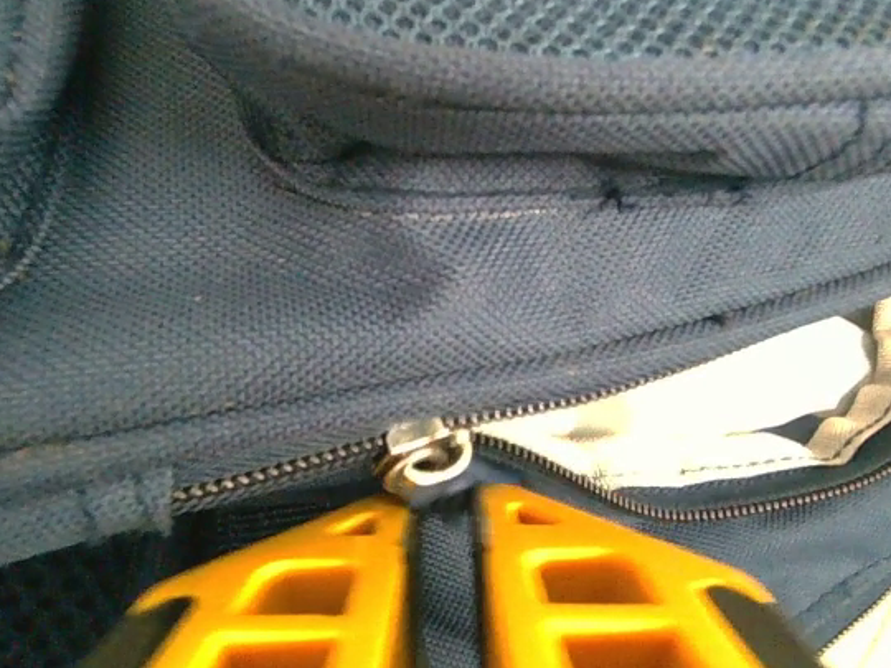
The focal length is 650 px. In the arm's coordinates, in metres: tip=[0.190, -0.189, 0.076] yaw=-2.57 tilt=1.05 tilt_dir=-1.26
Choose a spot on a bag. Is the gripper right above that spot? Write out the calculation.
Bag: at (294, 174)
Going straight down, the gripper lands at: (450, 525)
Error right in the image: about -0.032 m
Error up in the image: about 0.037 m
Image right, in the arm's axes = (cos(yaw), sin(yaw)) = (cos(-2.57), sin(-2.57)) = (-0.841, -0.541)
Image up, in the arm's axes = (-sin(yaw), cos(yaw)) = (0.541, -0.841)
Move = error right * image right + error up * image up = -0.032 * (-0.841, -0.541) + 0.037 * (0.541, -0.841) = (0.047, -0.014) m
Goal = tip + move = (0.190, -0.189) + (0.047, -0.014) = (0.237, -0.203) m
Distance to move = sqrt(0.047^2 + (-0.014)^2) = 0.049 m
Lined up (within 0.02 m)? 0.049 >= 0.02, so no
